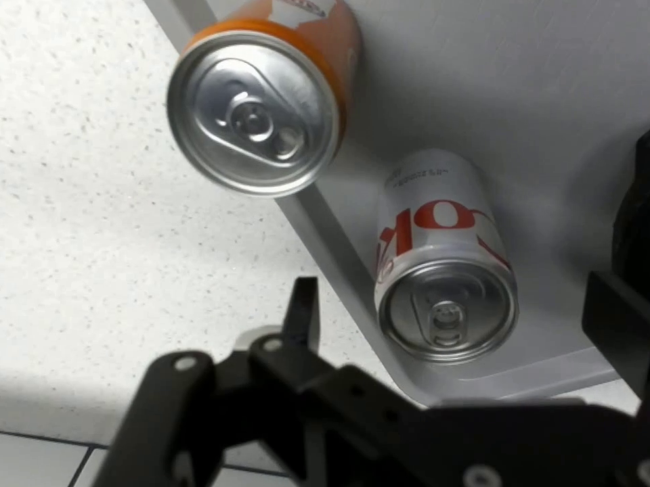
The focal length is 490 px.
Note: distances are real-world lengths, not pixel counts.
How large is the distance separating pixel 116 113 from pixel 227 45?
15.6cm

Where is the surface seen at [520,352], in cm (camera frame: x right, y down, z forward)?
(13.8, 7.7, 34.1)

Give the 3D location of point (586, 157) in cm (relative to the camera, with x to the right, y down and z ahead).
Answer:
(14.0, -4.6, 25.5)

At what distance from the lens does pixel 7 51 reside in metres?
0.26

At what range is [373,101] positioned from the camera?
0.827ft

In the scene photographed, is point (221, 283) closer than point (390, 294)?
No

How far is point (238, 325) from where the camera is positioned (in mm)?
355

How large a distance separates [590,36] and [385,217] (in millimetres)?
128

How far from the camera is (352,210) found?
11.41 inches

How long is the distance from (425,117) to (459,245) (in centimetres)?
9.7

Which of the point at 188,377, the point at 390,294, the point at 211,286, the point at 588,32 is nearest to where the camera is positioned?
the point at 188,377

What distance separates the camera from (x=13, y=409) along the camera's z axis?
0.43 metres

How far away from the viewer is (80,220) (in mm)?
318

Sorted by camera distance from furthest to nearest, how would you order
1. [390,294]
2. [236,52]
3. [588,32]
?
[588,32] → [390,294] → [236,52]

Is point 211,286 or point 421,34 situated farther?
point 211,286

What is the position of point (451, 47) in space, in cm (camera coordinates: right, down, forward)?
(6.1, -9.4, 23.3)

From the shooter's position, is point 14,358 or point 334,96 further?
point 14,358

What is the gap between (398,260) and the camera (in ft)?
0.63

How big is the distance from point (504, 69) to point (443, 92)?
0.03 metres

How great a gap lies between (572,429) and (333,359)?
0.29 meters

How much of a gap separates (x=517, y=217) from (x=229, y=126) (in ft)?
0.62

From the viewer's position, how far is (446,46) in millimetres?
233

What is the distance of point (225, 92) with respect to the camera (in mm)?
152
